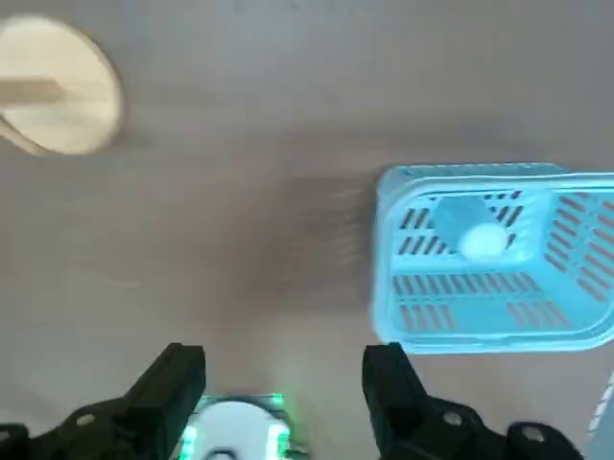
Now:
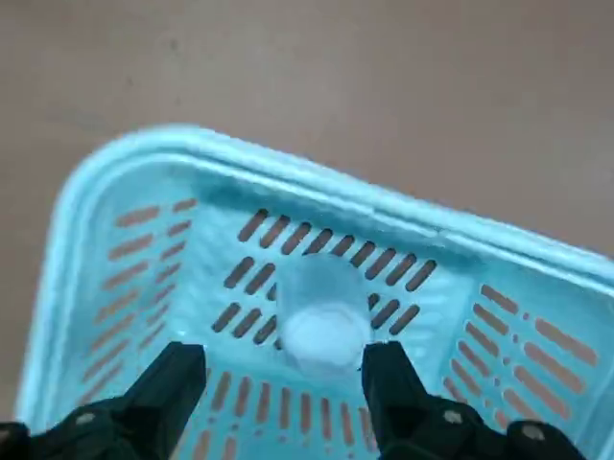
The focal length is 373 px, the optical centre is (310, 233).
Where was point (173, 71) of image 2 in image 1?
[343, 116]
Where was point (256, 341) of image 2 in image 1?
[425, 253]
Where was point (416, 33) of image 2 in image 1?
[491, 38]
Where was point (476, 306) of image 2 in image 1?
[560, 196]
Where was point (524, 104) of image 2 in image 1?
[575, 58]
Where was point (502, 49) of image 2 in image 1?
[554, 26]
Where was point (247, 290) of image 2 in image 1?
[413, 227]
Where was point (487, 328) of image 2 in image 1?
[571, 209]
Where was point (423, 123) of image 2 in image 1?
[506, 94]
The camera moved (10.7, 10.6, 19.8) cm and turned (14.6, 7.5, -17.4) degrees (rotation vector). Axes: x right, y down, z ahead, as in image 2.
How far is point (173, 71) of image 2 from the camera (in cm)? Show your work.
Match in image 1: (343, 116)
Lens distortion: small
Without the rotation = (343, 116) rotated by (-14.6, -7.5, 17.4) degrees = (312, 221)
Disparity in y = 221 - 71 = 150 px
Pixels from centre = 221 - 233 = -12 px
Depth = (focal length * move down - pixels from centre * move ahead) / disparity = (373 * 10.6 - (-12) * 19.8) / 150 = (3953.8 - (-237.6)) / 150 = 4191.4 / 150 = 27.9 cm
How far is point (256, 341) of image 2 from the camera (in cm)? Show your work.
Match in image 1: (425, 253)
Lens distortion: small
Without the rotation = (425, 253) rotated by (-14.6, -7.5, 17.4) degrees = (353, 376)
Disparity in x = 353 - 256 = 97 px
Pixels from centre = 353 - 310 = 43 px
Depth = (focal length * move right - pixels from centre * move ahead) / disparity = (373 * 10.7 - 43 * 19.8) / 97 = (3991.1 - 851.4) / 97 = 3139.7 / 97 = 32.4 cm
